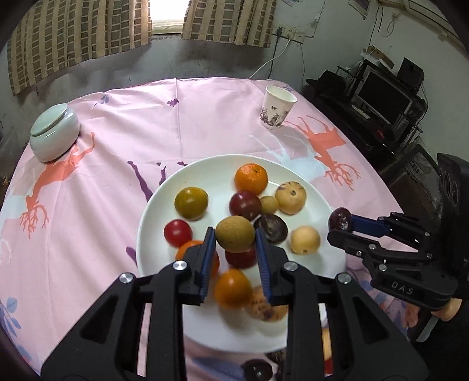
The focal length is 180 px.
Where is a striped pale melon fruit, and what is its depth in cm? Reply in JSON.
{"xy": [291, 197], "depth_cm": 23.4}
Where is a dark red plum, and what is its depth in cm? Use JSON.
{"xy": [245, 204], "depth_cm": 21.0}
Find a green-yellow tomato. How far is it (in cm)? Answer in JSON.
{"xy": [191, 203], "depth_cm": 20.0}
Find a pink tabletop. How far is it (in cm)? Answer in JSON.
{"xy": [117, 141], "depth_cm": 28.6}
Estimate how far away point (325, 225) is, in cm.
23.3
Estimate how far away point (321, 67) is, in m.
1.020
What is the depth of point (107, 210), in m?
0.203
